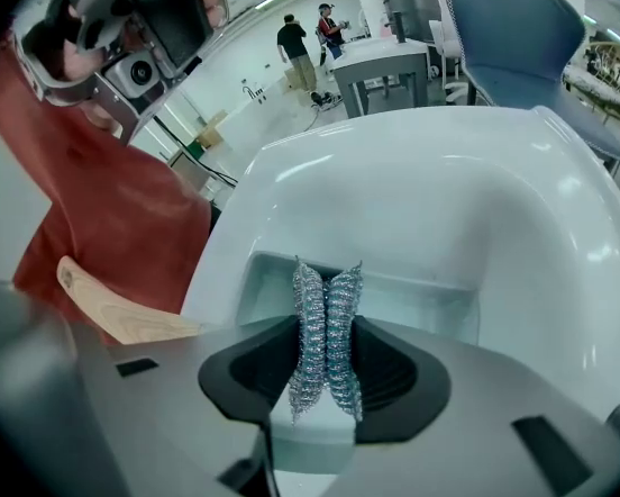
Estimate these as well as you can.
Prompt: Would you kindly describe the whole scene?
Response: In the foreground, dark gripper fingers hold a sparkly silver item over a glossy white, basin-like surface. Red fabric and a piece of light wood are on the left, with part of a camera-like device above. Two people stand in the bright room behind, and a blue chair is at the upper right.

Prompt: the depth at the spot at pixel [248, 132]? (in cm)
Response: Approx. 236.9 centimetres

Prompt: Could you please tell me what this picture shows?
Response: A gripper is pinching a shiny silvery, ridged item above a glossy white basin-like surface in an indoor workspace.

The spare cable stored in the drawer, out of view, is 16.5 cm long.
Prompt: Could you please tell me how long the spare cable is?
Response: 16.5 cm

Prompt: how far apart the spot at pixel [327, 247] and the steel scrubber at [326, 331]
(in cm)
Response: Approx. 6.2 centimetres

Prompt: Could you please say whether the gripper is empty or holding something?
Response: The gripper is holding something.

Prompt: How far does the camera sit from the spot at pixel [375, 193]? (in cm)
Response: Approx. 12.7 centimetres

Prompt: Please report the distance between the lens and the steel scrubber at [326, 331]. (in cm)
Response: Approx. 8.7 centimetres

